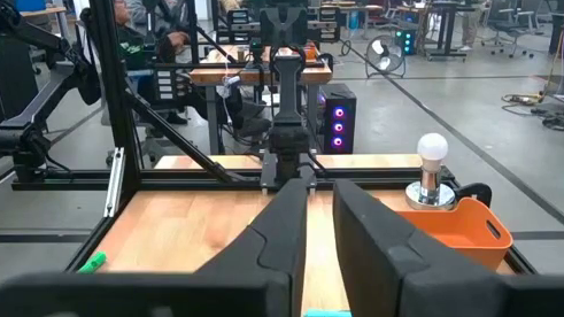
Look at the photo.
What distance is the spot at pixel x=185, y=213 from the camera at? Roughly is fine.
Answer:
0.75 m
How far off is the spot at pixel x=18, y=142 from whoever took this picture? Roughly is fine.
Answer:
0.83 m
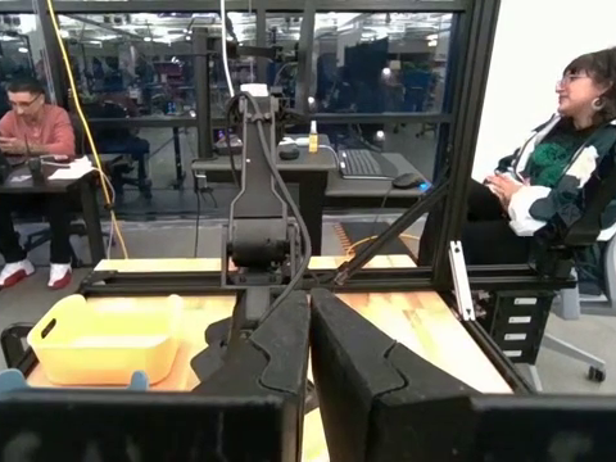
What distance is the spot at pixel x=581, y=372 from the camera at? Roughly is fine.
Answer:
1.91 m
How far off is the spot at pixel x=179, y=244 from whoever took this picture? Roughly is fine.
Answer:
2.94 m
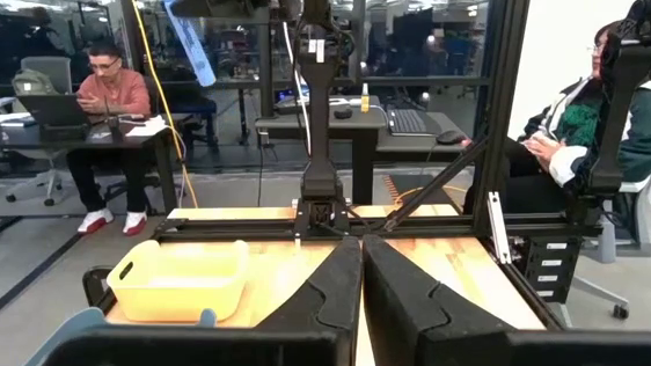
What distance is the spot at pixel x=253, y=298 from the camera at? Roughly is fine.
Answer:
0.66 m
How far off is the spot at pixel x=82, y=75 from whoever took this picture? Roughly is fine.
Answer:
3.27 m
